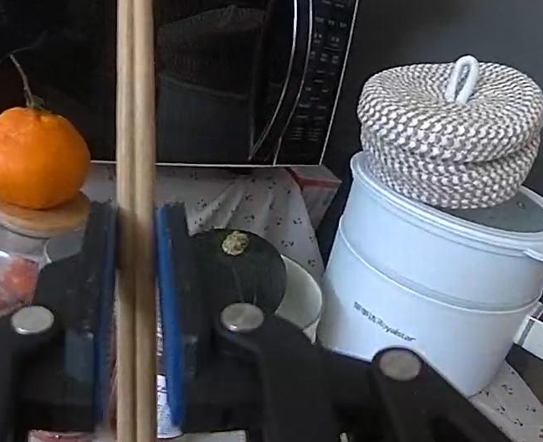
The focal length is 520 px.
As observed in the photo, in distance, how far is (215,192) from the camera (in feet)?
2.016

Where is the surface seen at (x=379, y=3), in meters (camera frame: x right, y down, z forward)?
(0.181, -0.322, 0.742)

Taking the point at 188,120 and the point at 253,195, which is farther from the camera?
the point at 253,195

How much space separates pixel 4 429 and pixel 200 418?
2.8 centimetres

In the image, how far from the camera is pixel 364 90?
1.347 feet

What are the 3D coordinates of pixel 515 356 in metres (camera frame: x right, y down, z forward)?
(0.320, 0.188, 0.599)

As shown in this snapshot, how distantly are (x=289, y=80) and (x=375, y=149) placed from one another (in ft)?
0.619

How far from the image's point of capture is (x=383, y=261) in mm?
422

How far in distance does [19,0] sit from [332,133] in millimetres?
525

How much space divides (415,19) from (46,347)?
0.737m

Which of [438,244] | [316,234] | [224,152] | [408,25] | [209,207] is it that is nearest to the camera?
[438,244]

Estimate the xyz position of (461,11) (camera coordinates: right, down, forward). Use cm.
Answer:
(27.7, -26.4, 63.9)

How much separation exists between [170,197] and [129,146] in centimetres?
46.0

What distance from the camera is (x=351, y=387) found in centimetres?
7.6

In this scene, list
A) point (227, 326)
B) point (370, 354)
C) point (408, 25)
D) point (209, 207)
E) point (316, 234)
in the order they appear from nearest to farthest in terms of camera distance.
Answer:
point (227, 326)
point (370, 354)
point (209, 207)
point (408, 25)
point (316, 234)

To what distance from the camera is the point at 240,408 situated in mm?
72

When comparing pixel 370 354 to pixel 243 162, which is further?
pixel 243 162

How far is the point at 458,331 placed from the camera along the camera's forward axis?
0.407m

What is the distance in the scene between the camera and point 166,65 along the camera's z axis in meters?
0.468

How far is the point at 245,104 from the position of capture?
54.3 centimetres

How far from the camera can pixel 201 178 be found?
0.598m

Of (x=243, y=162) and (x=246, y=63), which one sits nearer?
(x=246, y=63)
